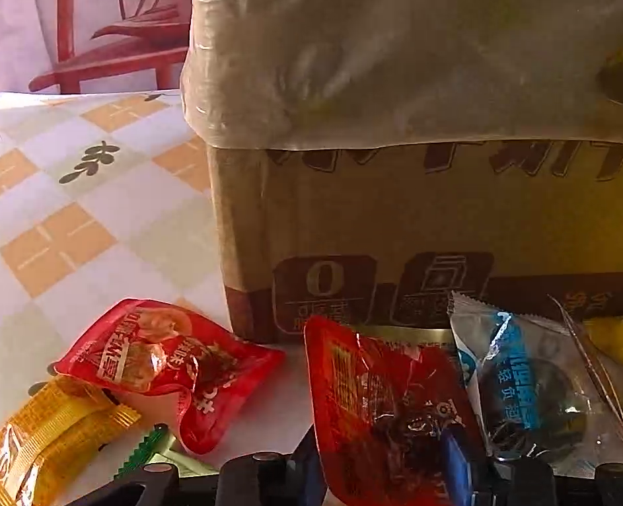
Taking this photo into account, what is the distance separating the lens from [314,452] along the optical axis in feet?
0.361

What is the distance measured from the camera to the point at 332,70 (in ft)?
0.380

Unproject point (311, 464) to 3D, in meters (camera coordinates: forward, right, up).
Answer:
(0.104, -0.001, -0.047)

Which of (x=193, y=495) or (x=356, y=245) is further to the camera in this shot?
(x=356, y=245)

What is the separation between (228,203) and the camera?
5.73 inches

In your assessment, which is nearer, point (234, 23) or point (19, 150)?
point (234, 23)

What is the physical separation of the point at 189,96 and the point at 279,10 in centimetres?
3.9

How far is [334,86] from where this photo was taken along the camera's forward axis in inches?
4.67

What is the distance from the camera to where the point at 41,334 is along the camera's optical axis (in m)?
0.200

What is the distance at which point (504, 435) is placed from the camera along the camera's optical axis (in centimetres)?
13.2

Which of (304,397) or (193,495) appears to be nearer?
(193,495)

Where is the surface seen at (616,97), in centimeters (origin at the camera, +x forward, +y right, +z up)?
(11.8, 8.5, 4.8)

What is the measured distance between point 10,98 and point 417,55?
43.5cm

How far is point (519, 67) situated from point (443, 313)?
106mm

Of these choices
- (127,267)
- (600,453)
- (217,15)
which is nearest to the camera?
(217,15)

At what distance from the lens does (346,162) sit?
5.43 inches

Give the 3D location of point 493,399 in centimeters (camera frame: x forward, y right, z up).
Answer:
(14.0, 5.5, -4.5)

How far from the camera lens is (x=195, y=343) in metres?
0.186

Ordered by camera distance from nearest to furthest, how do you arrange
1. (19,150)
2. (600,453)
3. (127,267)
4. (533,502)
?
(533,502), (600,453), (127,267), (19,150)

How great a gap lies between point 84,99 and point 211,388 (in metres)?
0.314

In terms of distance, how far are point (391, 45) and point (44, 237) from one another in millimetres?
217

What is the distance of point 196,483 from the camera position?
0.299 feet

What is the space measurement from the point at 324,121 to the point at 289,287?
0.067 m
